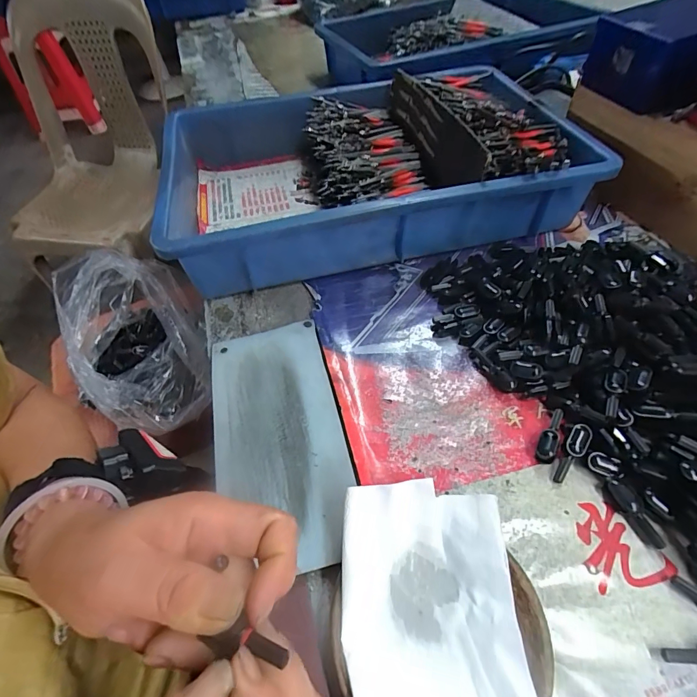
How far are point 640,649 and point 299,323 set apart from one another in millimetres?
312

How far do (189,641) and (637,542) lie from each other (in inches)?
10.15

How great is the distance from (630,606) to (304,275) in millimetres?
347

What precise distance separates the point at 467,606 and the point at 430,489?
0.064m

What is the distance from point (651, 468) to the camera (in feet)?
0.829

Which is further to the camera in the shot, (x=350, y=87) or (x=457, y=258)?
(x=350, y=87)

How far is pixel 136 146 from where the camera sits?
1.122m

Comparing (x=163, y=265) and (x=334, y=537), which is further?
(x=163, y=265)

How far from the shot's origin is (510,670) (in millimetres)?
193

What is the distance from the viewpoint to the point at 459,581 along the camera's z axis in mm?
228

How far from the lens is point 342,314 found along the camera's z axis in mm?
373

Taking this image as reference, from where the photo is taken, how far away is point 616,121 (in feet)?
1.404

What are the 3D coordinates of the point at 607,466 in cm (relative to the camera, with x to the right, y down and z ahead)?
(17.3, 7.9, 26.2)

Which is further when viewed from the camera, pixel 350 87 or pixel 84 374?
pixel 350 87

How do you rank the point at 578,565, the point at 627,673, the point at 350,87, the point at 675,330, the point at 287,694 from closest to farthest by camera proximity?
the point at 287,694 < the point at 627,673 < the point at 578,565 < the point at 675,330 < the point at 350,87

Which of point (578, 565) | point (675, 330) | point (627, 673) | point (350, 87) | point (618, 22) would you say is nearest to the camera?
point (627, 673)

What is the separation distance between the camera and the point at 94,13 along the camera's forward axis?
37.31 inches

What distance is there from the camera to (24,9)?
99.1cm

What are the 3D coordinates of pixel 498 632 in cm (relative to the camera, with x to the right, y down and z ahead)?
(7.7, 14.6, 20.3)

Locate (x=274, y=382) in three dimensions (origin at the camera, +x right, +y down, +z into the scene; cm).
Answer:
(-6.0, 2.7, 32.0)

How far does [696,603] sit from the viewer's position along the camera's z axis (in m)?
0.223

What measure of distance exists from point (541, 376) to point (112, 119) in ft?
4.340

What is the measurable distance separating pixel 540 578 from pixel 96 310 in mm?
517
